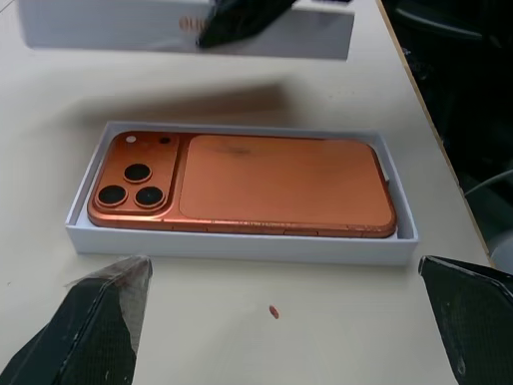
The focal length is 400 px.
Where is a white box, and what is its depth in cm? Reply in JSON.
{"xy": [90, 238], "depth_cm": 20.8}
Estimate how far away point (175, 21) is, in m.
0.216
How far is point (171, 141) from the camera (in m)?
0.243
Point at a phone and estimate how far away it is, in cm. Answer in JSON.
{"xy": [170, 182], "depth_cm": 22.0}
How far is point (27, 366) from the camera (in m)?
0.057
